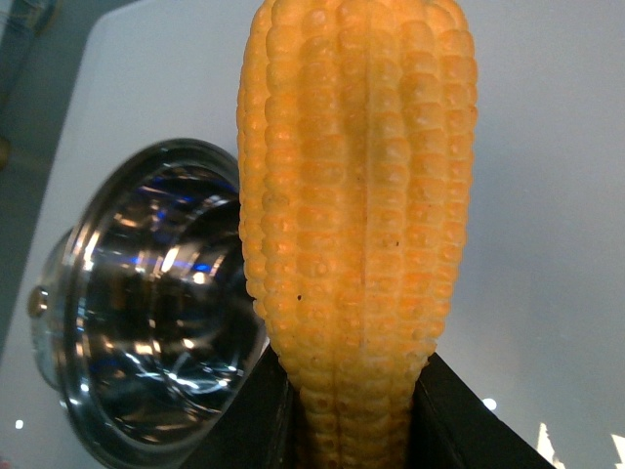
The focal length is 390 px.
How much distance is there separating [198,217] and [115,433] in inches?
7.80

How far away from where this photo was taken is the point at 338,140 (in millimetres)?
68

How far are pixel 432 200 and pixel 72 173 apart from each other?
2.282ft

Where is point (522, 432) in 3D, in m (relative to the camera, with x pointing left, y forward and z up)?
(-0.147, 0.269, -0.135)

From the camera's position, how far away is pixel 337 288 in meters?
0.068

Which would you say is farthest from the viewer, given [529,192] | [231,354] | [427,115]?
[231,354]

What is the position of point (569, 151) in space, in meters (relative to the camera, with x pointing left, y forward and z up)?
(-0.195, 0.292, 0.066)

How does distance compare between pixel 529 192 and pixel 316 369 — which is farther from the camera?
pixel 529 192

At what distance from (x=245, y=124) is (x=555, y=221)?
28.5 centimetres

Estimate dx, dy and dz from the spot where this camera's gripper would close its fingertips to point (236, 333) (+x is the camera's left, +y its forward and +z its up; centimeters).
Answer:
(8.1, 27.4, -6.9)

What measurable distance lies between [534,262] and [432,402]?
26.2 centimetres

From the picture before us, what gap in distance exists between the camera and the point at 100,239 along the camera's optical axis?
35.4cm

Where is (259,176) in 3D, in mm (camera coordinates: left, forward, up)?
(10, 74, 12)

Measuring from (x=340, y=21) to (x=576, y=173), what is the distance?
0.290 m

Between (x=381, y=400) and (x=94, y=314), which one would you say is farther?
(x=94, y=314)

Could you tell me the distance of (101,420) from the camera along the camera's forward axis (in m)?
0.286

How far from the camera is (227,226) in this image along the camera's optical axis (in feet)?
1.265

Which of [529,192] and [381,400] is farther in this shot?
[529,192]

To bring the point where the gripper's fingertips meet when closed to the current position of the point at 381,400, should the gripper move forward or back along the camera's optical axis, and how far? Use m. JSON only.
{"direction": "back", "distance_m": 0.030}

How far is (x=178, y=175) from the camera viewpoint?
0.326 m

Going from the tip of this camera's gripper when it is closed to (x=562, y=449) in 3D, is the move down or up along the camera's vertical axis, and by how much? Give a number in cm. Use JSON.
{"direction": "down", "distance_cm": 11.8}

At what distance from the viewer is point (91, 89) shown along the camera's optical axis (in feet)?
2.130

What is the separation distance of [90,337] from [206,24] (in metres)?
0.427

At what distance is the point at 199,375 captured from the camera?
366 millimetres

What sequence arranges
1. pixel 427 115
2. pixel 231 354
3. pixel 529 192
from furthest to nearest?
1. pixel 231 354
2. pixel 529 192
3. pixel 427 115

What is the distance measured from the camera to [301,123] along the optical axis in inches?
2.76

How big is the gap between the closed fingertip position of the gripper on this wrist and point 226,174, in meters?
0.199
